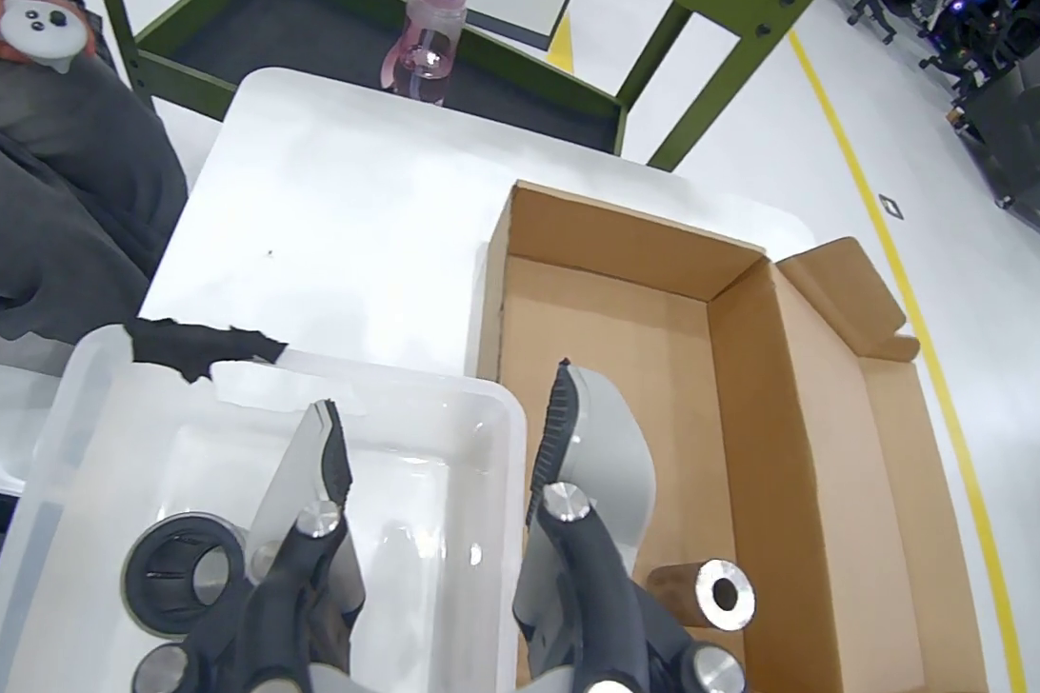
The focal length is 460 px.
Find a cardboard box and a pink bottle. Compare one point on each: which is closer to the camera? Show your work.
Cardboard box: pixel (769, 384), depth ≈ 32.8 cm
Pink bottle: pixel (417, 66), depth ≈ 61.6 cm
Comparison: 32.8 < 61.6
Closer to the camera: cardboard box
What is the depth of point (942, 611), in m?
0.355
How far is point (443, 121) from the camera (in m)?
0.418
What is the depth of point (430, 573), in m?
0.279
